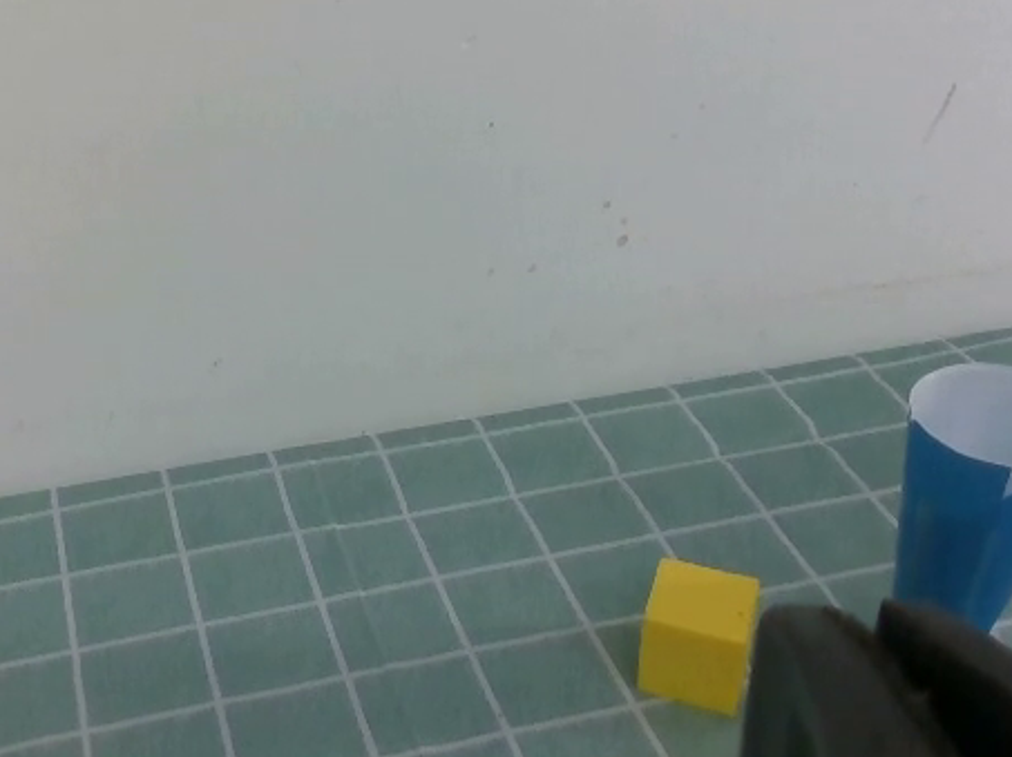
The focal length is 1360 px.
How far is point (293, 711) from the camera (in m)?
0.535
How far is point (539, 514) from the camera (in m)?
0.638
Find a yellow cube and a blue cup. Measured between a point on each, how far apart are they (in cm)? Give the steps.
Yellow cube: pixel (700, 617), depth ≈ 51.8 cm
Blue cup: pixel (977, 432), depth ≈ 46.5 cm
Gap in the image plane ≈ 10.8 cm
Depth gap = 51.8 - 46.5 = 5.3 cm
Total distance = √(gap in the image plane² + depth gap²) = √(10.8² + 5.3²) = 12.0 cm
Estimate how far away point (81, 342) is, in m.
0.627
